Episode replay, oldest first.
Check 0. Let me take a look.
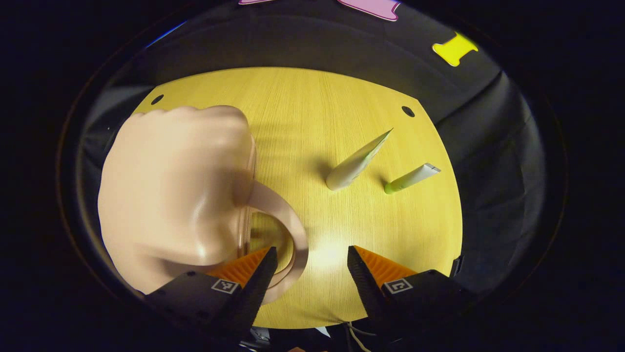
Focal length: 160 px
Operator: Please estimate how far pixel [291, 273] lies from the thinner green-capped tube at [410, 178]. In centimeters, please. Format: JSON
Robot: {"value_cm": 23.4}
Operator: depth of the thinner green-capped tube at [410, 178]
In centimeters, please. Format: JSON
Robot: {"value_cm": 22.0}
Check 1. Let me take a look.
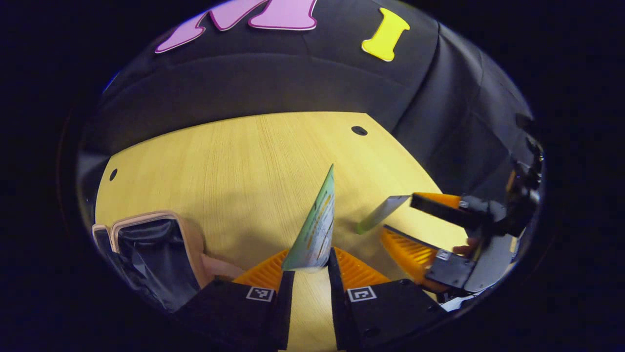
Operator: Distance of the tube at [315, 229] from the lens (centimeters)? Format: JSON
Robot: {"value_cm": 10.2}
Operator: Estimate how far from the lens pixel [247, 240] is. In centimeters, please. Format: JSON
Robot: {"value_cm": 21.6}
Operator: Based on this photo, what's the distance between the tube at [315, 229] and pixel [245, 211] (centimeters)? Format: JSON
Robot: {"value_cm": 18.9}
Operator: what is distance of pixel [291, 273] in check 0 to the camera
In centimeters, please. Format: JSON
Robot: {"value_cm": 15.1}
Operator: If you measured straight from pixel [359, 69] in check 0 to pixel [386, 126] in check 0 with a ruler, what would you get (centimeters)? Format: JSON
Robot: {"value_cm": 24.3}
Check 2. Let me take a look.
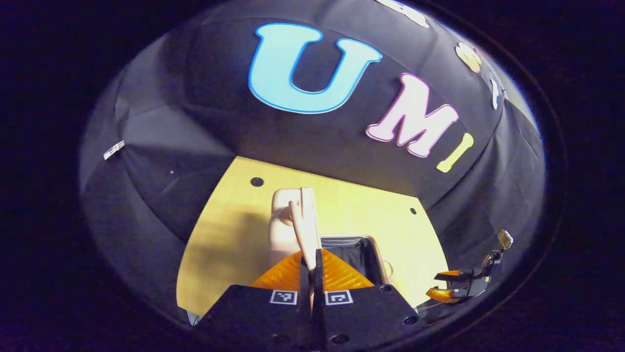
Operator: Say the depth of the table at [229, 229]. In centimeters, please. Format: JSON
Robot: {"value_cm": 40.3}
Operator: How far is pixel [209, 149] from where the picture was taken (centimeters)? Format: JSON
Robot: {"value_cm": 53.3}
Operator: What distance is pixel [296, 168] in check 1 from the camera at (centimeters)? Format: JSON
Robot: {"value_cm": 33.0}
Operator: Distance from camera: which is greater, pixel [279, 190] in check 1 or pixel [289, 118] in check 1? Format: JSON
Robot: {"value": "pixel [289, 118] in check 1"}
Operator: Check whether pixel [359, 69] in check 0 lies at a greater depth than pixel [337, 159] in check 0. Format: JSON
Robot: {"value": true}
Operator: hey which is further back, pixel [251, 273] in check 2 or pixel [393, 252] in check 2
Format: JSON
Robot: {"value": "pixel [393, 252] in check 2"}
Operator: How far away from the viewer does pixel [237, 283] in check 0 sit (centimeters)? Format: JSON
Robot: {"value_cm": 6.5}
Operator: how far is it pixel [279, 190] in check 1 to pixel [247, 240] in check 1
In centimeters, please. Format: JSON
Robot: {"value_cm": 12.0}
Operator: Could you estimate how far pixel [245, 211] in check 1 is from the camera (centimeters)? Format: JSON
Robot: {"value_cm": 24.8}
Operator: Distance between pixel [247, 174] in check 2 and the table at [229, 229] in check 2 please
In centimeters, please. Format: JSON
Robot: {"value_cm": 27.0}
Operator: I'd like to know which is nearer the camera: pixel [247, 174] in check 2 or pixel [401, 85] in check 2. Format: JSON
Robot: {"value": "pixel [401, 85] in check 2"}
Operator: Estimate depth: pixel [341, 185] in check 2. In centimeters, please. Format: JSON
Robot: {"value_cm": 71.2}
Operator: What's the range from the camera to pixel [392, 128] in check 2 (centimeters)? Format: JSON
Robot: {"value_cm": 45.7}
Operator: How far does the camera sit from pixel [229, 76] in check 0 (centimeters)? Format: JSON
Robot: {"value_cm": 30.0}
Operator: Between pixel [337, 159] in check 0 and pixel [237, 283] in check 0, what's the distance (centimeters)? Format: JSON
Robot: {"value_cm": 26.0}
